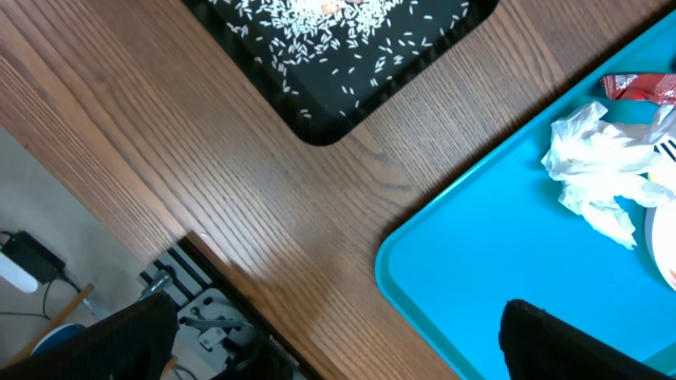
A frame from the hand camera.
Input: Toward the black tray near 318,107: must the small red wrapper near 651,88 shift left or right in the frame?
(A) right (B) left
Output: B
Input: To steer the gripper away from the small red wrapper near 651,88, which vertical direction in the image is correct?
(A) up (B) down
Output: B
